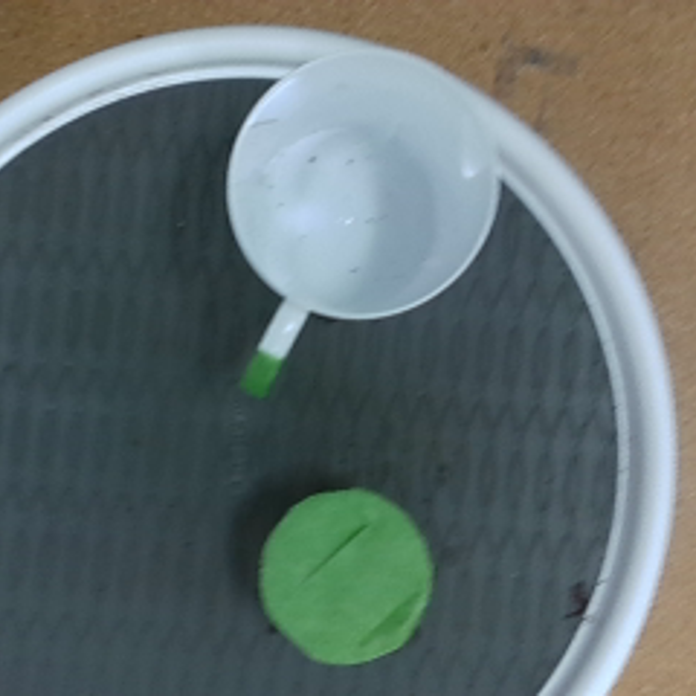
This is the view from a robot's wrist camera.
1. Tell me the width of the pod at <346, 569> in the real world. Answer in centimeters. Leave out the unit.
5.2
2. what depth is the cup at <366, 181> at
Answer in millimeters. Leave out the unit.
308
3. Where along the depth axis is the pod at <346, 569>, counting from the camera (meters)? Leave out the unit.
0.276
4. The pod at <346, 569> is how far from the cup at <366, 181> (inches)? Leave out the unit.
5.2
